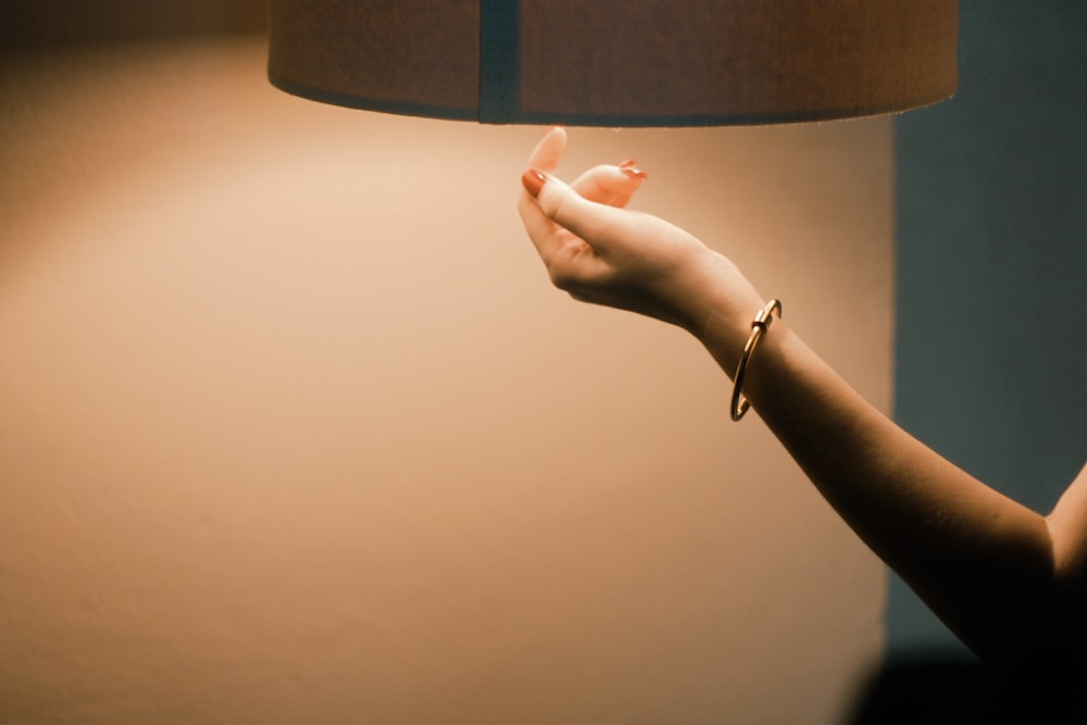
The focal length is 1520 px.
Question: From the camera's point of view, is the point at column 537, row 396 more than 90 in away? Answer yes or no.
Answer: no

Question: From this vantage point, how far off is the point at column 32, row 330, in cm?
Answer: 94.9 cm

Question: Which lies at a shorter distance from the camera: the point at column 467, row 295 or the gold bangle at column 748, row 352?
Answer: the gold bangle at column 748, row 352

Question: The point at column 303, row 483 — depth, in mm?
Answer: 1011 mm

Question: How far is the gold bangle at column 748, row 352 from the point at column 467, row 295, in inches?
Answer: 11.3 in

